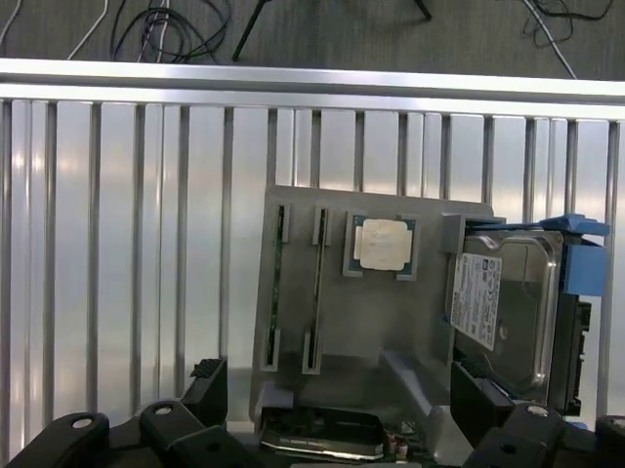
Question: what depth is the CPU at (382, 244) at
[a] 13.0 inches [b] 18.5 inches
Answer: a

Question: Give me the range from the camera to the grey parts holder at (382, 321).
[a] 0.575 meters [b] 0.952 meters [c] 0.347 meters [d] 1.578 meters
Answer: c

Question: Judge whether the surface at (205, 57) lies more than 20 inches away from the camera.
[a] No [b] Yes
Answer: b

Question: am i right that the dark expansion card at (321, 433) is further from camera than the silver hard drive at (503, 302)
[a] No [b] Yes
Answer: b

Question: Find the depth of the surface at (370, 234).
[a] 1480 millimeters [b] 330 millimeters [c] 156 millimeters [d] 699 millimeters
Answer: b

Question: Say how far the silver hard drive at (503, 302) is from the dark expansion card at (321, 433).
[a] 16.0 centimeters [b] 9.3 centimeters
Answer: a

